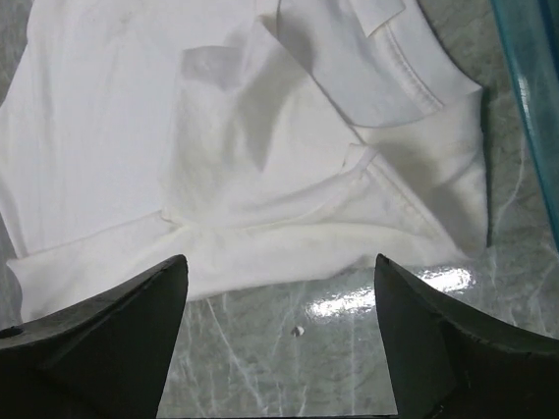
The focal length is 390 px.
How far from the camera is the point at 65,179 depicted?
0.48 meters

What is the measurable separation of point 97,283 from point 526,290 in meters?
0.45

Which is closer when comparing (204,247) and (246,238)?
(246,238)

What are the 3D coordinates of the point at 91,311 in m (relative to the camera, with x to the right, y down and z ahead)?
(-0.044, 0.024, 0.091)

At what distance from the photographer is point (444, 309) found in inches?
3.51

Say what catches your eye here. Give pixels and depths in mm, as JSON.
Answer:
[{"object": "teal basket", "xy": [546, 130], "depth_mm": 191}]

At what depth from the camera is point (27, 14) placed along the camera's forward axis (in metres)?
0.47

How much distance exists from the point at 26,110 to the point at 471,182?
21.26 inches

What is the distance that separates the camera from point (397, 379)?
11.3 cm

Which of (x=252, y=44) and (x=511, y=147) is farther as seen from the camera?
(x=252, y=44)

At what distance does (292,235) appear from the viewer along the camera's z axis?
295mm

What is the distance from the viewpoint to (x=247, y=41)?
28.7 cm

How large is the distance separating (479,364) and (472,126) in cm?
18.2

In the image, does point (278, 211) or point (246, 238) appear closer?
point (278, 211)

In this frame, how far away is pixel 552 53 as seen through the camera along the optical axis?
0.604 ft

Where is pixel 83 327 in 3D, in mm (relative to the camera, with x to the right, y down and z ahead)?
(-41, 25, 81)

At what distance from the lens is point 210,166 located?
0.31 meters

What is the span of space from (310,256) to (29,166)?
44.5cm
